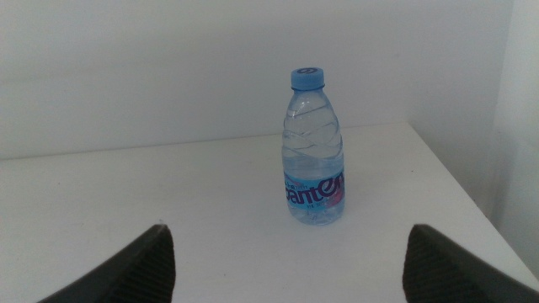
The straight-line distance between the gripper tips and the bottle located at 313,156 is 26 centimeters.
